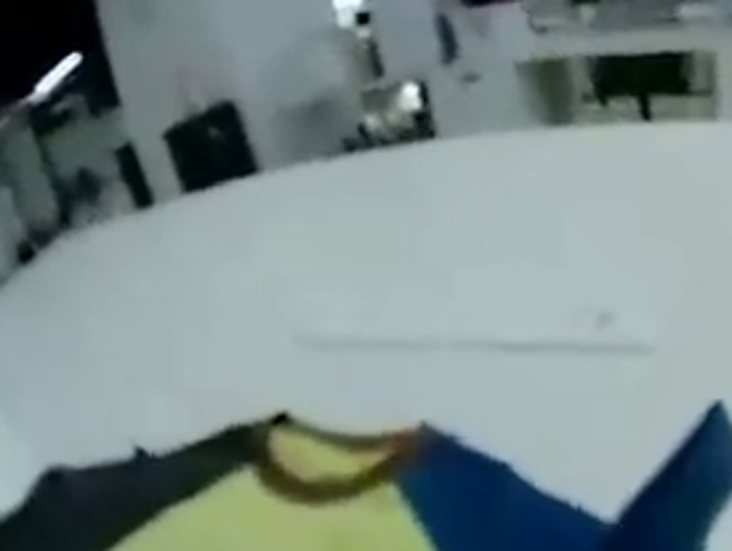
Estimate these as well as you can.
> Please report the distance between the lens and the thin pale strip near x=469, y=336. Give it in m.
0.422 m
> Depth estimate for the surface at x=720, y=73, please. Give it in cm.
170.7 cm
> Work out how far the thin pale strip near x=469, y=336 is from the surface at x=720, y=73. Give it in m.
1.944 m
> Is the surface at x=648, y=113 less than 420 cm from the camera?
yes
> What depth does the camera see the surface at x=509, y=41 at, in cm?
219.3 cm
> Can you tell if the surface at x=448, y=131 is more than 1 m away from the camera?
yes
